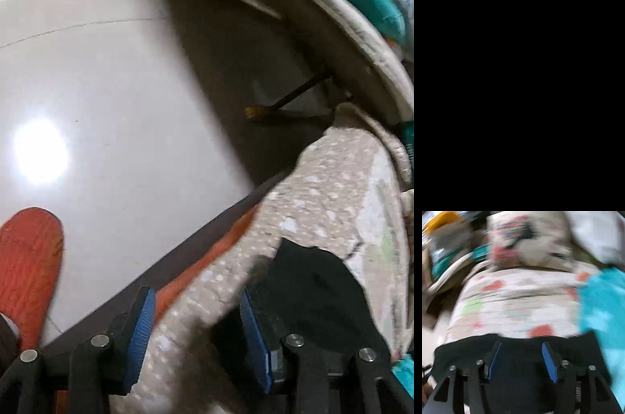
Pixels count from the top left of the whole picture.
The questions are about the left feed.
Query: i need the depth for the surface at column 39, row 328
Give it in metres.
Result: 0.242 m
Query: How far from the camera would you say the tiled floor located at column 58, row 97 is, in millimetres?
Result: 392 mm
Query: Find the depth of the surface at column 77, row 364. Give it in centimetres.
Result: 5.7 cm
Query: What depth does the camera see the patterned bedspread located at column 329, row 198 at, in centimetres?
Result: 25.8 cm
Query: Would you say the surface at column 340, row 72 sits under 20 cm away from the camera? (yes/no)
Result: no
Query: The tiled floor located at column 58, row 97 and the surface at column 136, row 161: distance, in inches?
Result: 8.4 in
